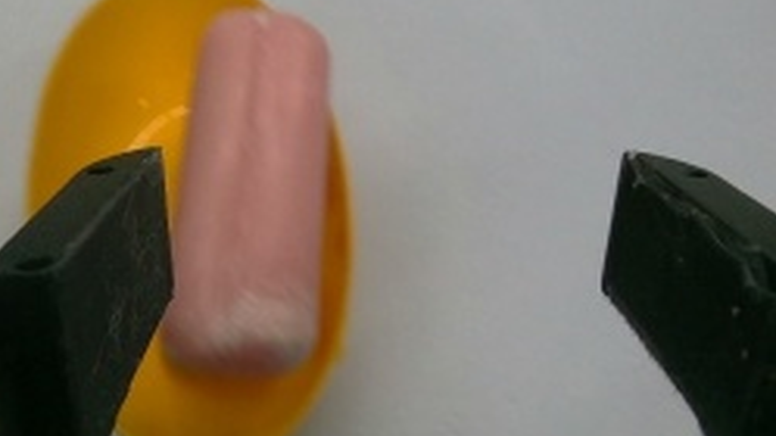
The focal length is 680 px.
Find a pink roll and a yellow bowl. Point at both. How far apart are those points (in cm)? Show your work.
Pink roll: pixel (247, 235), depth ≈ 13.5 cm
Yellow bowl: pixel (207, 421), depth ≈ 14.0 cm
Gap across the image ≈ 4.0 cm
Depth gap = 14.0 − 13.5 = 0.5 cm
Straight-line distance = √(gap across the image² + depth gap²) = √(4.0² + 0.5²) = 4.0 cm
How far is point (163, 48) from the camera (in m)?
0.188
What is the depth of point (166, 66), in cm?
19.0
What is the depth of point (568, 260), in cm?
21.6
